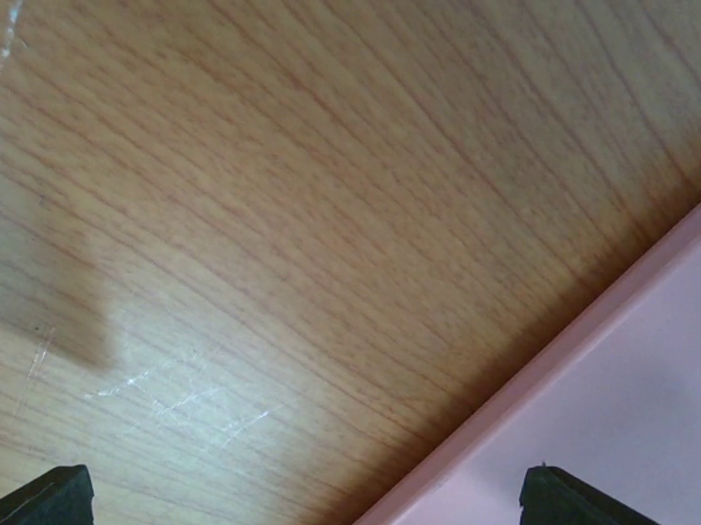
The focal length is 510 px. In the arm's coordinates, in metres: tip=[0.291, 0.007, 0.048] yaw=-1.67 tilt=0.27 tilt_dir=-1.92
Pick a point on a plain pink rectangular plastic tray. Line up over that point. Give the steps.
Plain pink rectangular plastic tray: at (618, 406)
Where the gripper would land: (269, 386)
Offset right in the image ≈ 0.111 m
Offset up in the image ≈ -0.027 m
Image right, in the arm's axes = (cos(yaw), sin(yaw)) = (cos(-1.67), sin(-1.67)) = (-0.099, -0.995)
Image up, in the arm's axes = (-sin(yaw), cos(yaw)) = (0.995, -0.099)
Move = offset right × image right + offset up × image up = 0.111 × (-0.099, -0.995) + (-0.027) × (0.995, -0.099) = (-0.038, -0.108) m
Goal = tip + move = (0.291, 0.007) + (-0.038, -0.108) = (0.253, -0.101) m
Length of the move = √((-0.038)² + (-0.108)²) = 0.114 m
Lined up before moving (within 0.02 m)? 0.114 ≥ 0.02, so no
